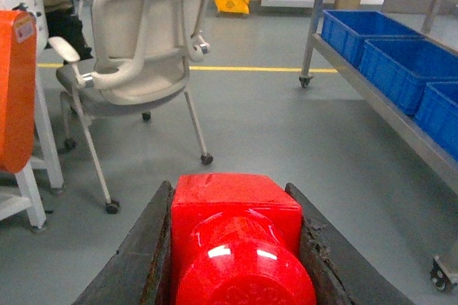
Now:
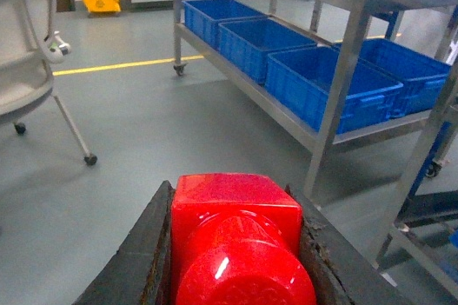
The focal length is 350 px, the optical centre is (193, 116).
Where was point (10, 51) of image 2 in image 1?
[161, 46]
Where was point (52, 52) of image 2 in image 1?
[195, 50]
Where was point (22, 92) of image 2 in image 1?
[161, 85]
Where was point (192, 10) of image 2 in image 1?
[333, 22]
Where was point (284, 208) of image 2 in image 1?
on the gripper
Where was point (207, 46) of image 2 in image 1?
[344, 62]
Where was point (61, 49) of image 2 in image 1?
[201, 48]
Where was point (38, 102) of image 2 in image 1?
[173, 96]
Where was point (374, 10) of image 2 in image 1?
out of view
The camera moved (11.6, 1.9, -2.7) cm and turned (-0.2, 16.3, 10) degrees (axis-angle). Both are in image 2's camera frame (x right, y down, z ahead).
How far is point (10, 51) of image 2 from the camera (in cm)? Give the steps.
Match in image 1: (161, 46)
Lens distortion: small
With the camera's turn undone = (161, 46) rotated by (0.2, -16.3, -10) degrees = (42, 56)
Parallax in x = 42 - 10 = 32 px
Pixels from centre = 42 - 193 = -151 px
Depth = (focal length × move right - pixels from centre × move ahead) / parallax = (350 × 11.6 - (-151) × (-2.7)) / 32 = (4060 - 407.7) / 32 = 3652.3 / 32 = 114.1 cm
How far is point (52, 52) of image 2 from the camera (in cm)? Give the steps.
Match in image 1: (195, 50)
Lens distortion: small
With the camera's turn undone = (195, 50) rotated by (0.2, -16.3, -10) degrees = (81, 55)
Parallax in x = 81 - 52 = 29 px
Pixels from centre = 81 - 193 = -112 px
Depth = (focal length × move right - pixels from centre × move ahead) / parallax = (350 × 11.6 - (-112) × (-2.7)) / 29 = (4060 - 302.4) / 29 = 3757.6 / 29 = 129.6 cm
